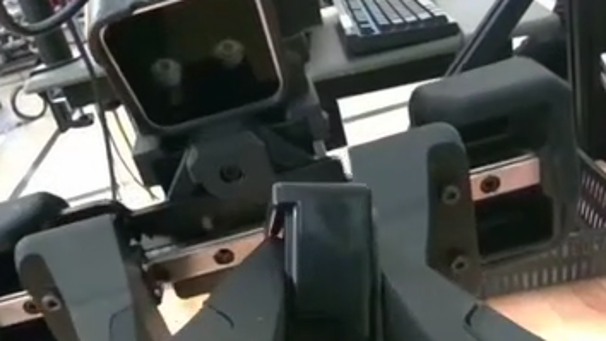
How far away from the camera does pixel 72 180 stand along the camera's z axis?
3.10 metres

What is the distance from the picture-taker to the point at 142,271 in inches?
5.82

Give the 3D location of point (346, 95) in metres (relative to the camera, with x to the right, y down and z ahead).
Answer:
(0.060, -0.106, 0.784)

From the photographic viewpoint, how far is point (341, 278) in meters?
0.09

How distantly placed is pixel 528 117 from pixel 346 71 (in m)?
0.64

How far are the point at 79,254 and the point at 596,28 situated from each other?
1.591 feet

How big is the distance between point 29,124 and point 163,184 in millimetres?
4576

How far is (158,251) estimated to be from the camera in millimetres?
157

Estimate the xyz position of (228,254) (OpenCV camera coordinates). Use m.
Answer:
(-0.021, 0.024, 0.156)

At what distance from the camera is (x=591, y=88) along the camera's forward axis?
50.3cm

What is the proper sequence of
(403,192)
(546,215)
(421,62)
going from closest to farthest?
(403,192)
(546,215)
(421,62)

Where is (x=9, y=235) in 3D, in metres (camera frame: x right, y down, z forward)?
(-0.074, 0.016, 0.136)

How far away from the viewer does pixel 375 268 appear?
88mm

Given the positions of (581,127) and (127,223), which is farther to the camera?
(581,127)

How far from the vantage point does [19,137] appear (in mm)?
3969

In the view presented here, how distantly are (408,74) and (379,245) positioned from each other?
2.289ft

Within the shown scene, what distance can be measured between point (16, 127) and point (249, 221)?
4679 mm

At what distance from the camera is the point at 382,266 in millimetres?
90

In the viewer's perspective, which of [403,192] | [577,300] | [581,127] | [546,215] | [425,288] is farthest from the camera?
[581,127]

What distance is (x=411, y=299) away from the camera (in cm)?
7.7

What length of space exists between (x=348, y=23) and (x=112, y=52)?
0.74 meters

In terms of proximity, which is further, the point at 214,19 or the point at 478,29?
the point at 478,29

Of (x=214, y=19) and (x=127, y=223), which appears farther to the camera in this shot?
(x=127, y=223)
